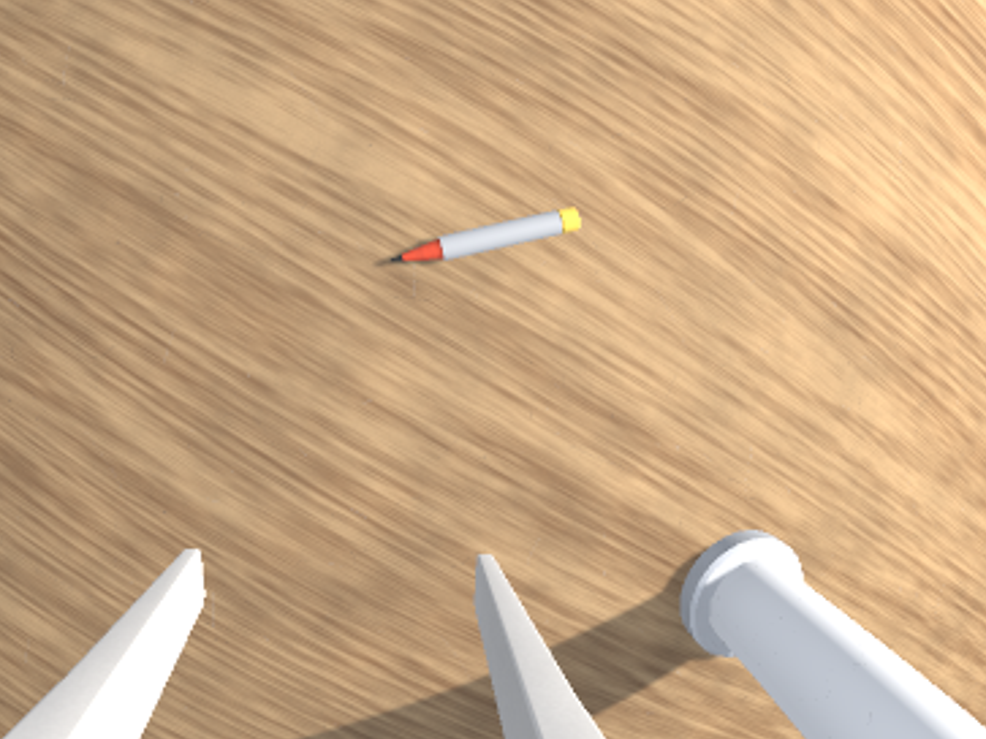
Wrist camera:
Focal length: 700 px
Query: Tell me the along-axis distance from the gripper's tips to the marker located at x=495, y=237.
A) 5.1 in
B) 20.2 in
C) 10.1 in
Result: C
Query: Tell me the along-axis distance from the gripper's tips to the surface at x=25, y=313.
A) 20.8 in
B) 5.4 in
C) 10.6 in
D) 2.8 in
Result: C
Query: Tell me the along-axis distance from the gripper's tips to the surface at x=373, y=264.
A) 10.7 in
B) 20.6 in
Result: A
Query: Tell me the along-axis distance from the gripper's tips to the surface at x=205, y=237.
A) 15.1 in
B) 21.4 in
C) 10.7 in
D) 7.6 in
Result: C
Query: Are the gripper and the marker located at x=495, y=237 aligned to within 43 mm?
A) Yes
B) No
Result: B
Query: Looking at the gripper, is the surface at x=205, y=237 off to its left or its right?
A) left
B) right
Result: A
